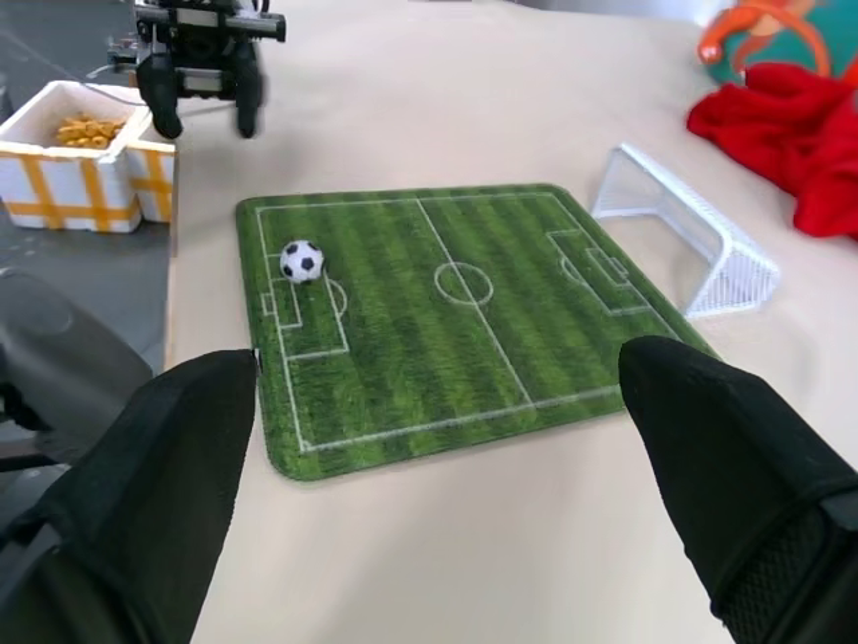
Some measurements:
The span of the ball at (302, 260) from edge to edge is 2 cm.
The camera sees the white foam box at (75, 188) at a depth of 132 cm.
